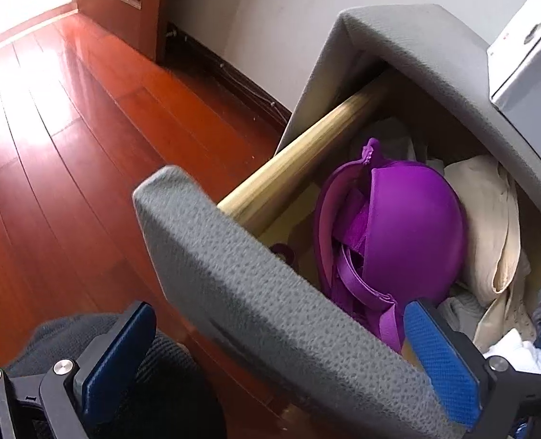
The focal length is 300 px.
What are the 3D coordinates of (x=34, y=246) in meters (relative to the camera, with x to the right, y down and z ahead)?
(-0.605, 0.070, 0.576)

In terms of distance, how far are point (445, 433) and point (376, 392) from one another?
0.110 ft

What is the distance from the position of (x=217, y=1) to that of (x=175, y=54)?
313mm

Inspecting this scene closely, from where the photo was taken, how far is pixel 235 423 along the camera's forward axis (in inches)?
19.98

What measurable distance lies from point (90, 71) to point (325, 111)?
105.3cm

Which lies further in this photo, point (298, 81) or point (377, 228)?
point (298, 81)

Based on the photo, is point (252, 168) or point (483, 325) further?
point (252, 168)

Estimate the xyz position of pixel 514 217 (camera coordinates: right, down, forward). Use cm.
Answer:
(19.7, -0.1, 18.0)

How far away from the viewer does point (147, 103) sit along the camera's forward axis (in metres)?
0.840

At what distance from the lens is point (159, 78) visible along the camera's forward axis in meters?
0.903

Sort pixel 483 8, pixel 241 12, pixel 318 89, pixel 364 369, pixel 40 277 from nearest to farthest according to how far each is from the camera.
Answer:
pixel 364 369 → pixel 318 89 → pixel 483 8 → pixel 40 277 → pixel 241 12

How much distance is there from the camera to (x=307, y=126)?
24.4cm

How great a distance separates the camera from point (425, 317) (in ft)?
0.308

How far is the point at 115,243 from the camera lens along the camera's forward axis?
0.634 metres

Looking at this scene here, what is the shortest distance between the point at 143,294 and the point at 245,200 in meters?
0.549

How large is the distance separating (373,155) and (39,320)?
0.748 meters

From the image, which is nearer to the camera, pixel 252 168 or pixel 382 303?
pixel 382 303

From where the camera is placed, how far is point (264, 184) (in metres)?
0.151

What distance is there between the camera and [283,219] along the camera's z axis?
225 millimetres

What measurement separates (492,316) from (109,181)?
81.5 cm

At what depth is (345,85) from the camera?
0.214m

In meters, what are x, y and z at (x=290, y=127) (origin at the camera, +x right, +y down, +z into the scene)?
(0.017, -0.080, 0.249)

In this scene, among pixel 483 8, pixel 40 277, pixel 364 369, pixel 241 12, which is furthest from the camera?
pixel 241 12
